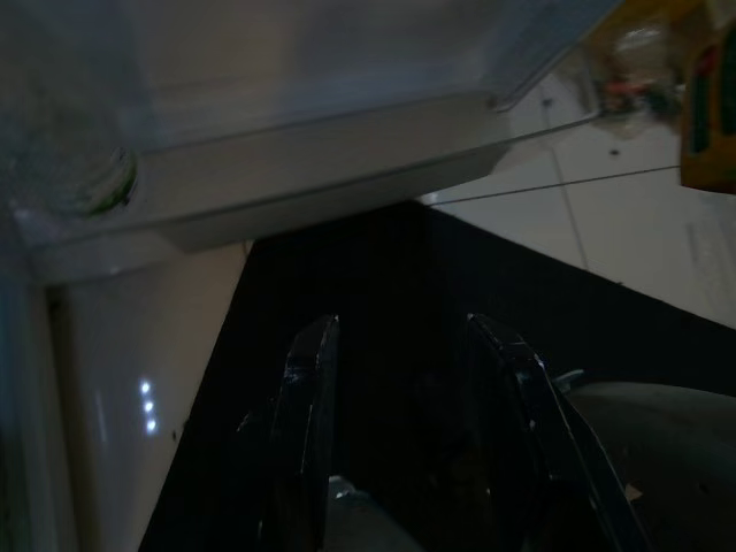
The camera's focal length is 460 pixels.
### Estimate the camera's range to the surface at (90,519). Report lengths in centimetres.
approximately 56.5 centimetres

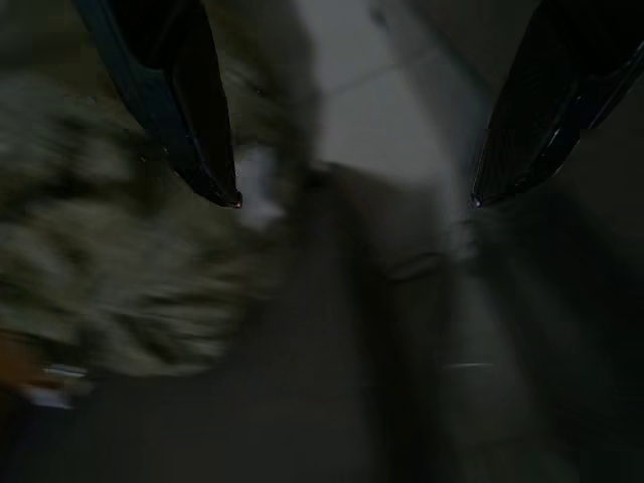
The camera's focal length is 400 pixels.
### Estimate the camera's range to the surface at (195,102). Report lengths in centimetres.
approximately 7.7 centimetres

